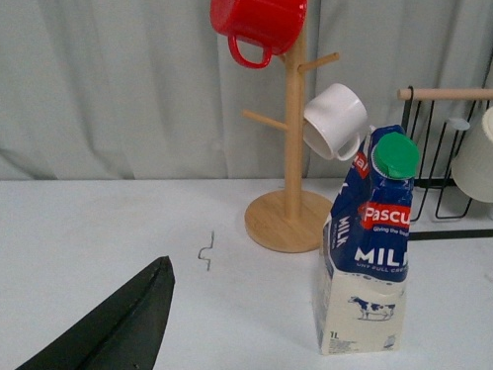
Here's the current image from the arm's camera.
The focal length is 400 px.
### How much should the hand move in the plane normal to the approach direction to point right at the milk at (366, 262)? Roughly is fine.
right 2 in, then down 5 in

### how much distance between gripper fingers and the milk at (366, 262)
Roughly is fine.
8 in

